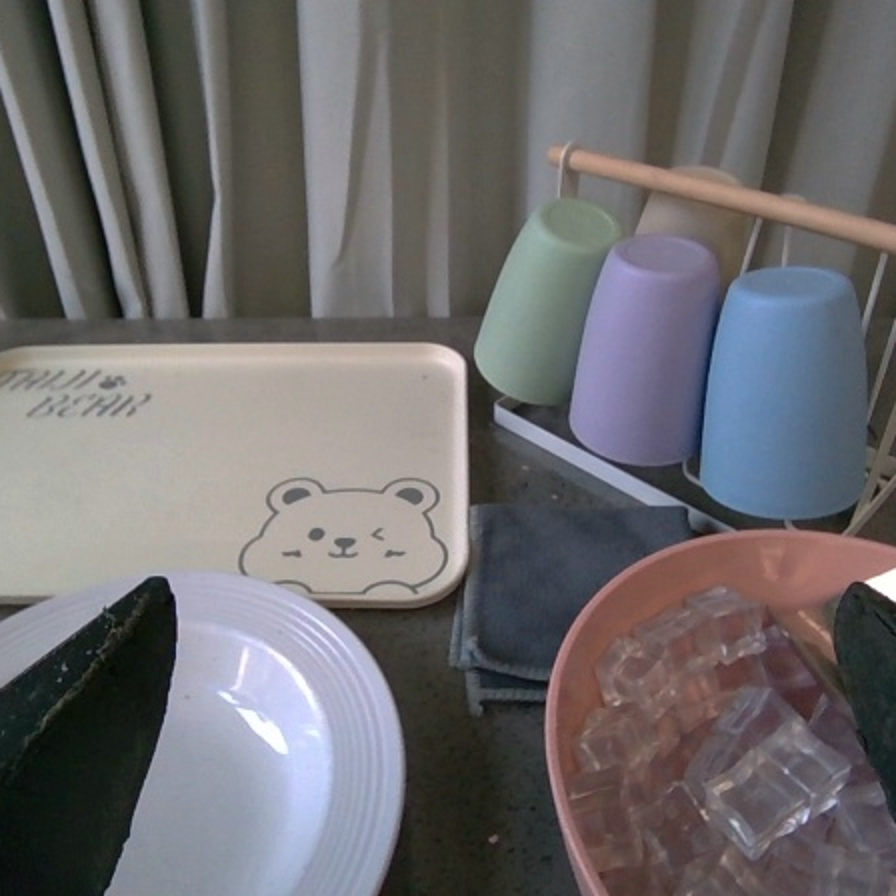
to point at the plate at pixel (273, 795) how must the gripper move in left right and up down Left by 0.075 m, then down by 0.217 m.
Forward distance along the tool axis, fingertips to the bear-print serving tray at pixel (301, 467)? 0.356 m.
How much left-right adjustment before the fingers are lined up with the grey cloth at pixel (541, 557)? Right by 0.045 m.
